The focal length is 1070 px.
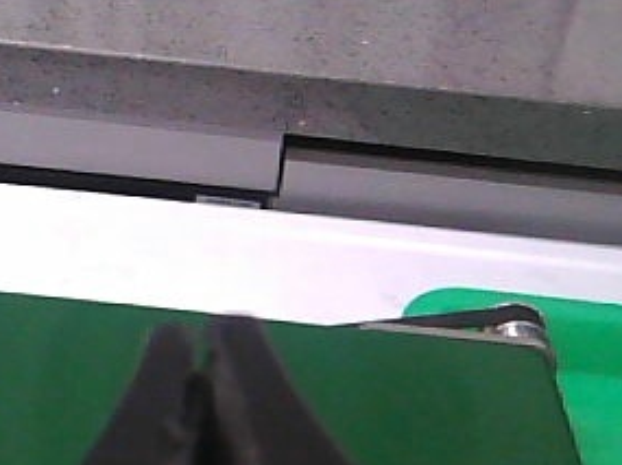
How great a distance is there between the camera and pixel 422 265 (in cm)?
61.2

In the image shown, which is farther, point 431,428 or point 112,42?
point 112,42

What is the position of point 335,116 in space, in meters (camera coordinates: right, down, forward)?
(0.013, -0.063, 0.592)

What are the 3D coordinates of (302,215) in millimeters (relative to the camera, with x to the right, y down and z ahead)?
(-5, -10, 634)

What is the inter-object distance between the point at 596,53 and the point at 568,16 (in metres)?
0.052

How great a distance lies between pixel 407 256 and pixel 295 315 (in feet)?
0.292

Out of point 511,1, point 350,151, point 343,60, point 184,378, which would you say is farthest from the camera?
point 511,1

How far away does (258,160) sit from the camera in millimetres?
622

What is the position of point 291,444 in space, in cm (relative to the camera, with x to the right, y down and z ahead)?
(-0.2, 1.7, 8.8)

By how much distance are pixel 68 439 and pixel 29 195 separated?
256 millimetres

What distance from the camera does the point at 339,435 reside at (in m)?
0.402

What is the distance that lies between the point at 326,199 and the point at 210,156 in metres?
0.074

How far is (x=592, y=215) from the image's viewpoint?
64.9 centimetres

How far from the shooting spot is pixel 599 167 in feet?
2.010

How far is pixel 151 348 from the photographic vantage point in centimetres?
10.6

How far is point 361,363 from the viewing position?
1.425 ft

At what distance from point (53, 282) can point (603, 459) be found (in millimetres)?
273

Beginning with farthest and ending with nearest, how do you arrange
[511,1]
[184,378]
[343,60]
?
1. [511,1]
2. [343,60]
3. [184,378]

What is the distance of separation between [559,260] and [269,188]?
0.168 metres

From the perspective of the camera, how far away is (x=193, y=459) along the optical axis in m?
0.086

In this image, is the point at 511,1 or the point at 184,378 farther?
the point at 511,1

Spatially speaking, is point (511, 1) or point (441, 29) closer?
point (441, 29)

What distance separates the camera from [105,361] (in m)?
0.414
